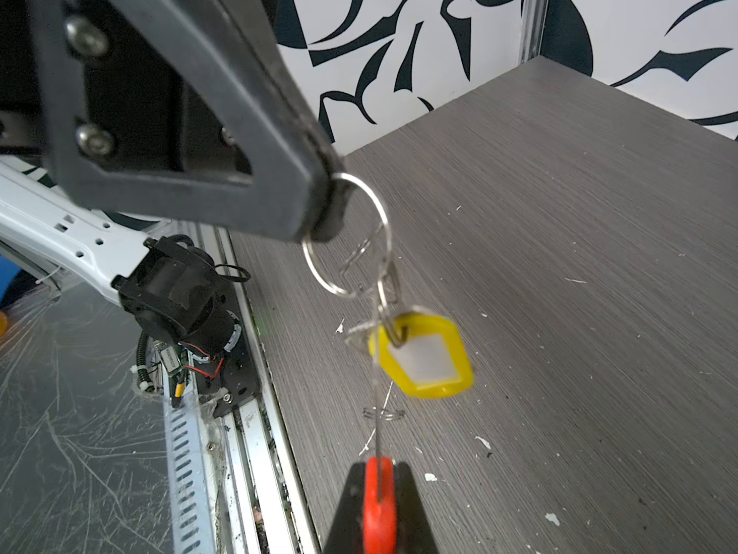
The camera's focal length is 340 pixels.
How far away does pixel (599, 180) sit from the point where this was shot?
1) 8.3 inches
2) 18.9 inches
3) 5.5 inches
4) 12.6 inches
2
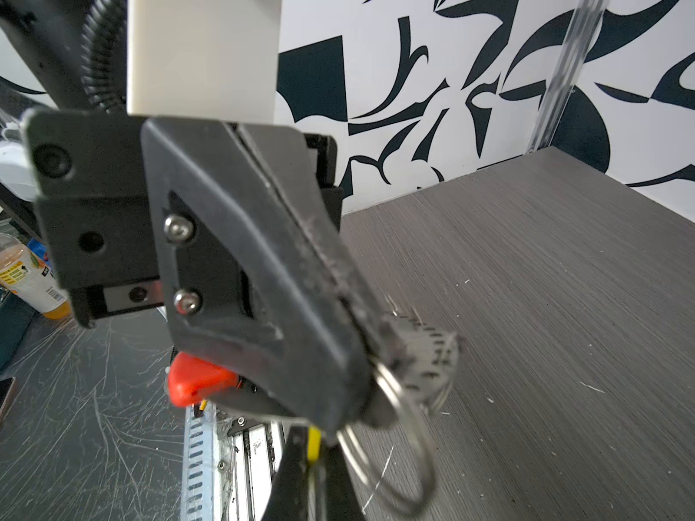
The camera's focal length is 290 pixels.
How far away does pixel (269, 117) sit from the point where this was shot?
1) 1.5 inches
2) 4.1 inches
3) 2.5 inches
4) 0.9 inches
2
